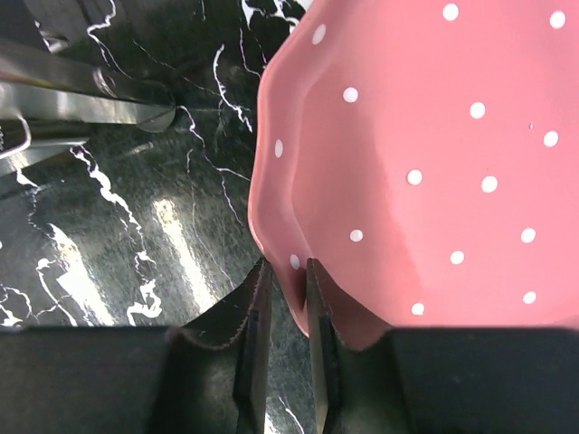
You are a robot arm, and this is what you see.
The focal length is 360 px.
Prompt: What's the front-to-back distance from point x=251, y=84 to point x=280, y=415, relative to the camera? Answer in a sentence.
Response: That's about 0.052 meters.

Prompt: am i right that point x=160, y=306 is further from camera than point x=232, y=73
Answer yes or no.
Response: yes

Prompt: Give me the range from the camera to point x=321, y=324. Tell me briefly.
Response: About 0.083 meters.

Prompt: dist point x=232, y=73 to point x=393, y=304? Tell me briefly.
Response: About 0.134 meters apart.

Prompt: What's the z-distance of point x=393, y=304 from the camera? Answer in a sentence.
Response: Its depth is about 0.171 meters.

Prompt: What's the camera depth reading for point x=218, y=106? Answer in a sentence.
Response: It's roughly 0.170 meters from the lens.

